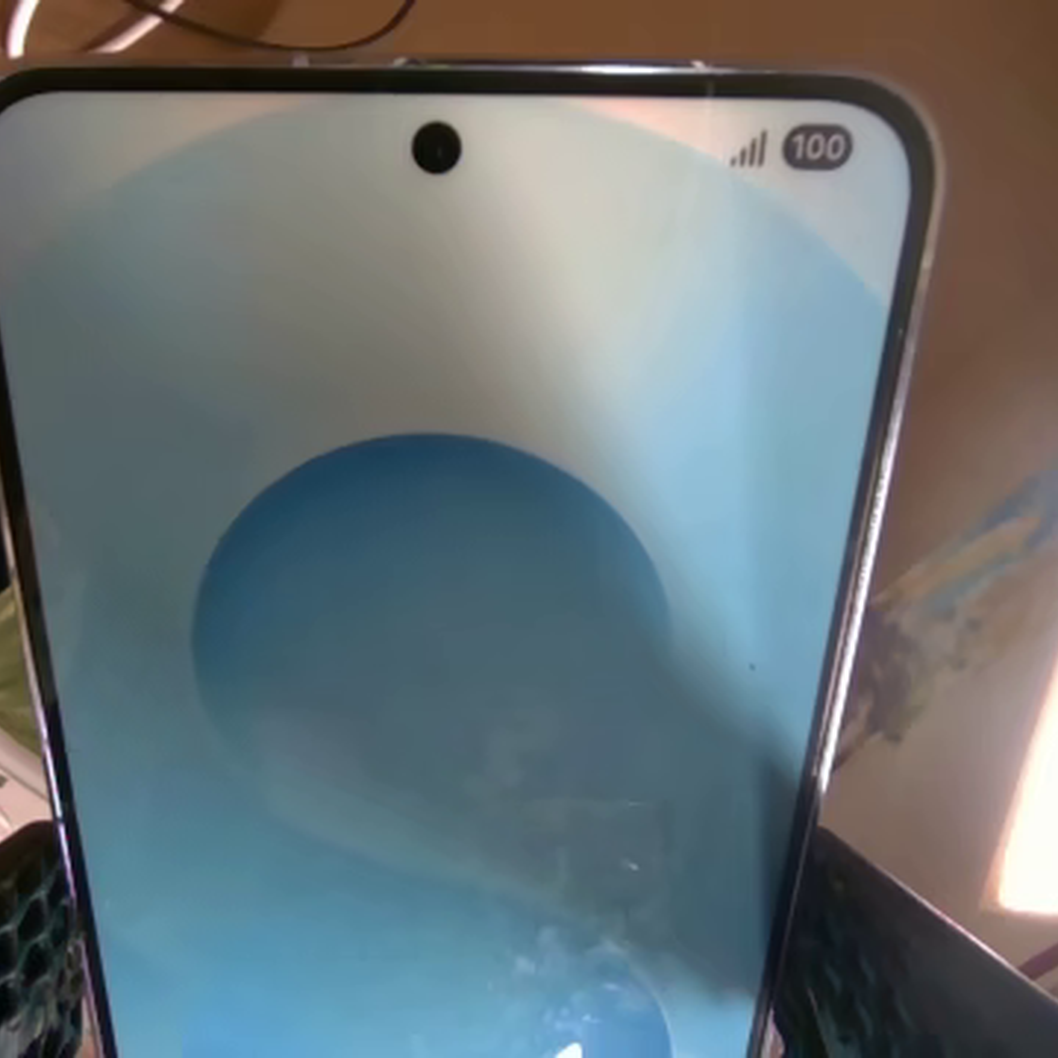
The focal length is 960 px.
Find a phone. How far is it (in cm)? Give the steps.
Position in the image: (445, 327)
Endpoints: (16, 562), (865, 562)
Size in pixels = 865 - 16 = 849 px
True size ≈ 7.3 cm
Depth = focal length · true size / size in pixels = 960 · 7.3 / 849 = 8.3 cm
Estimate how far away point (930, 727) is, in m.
2.15
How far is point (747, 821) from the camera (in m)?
0.09
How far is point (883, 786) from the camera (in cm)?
215.7
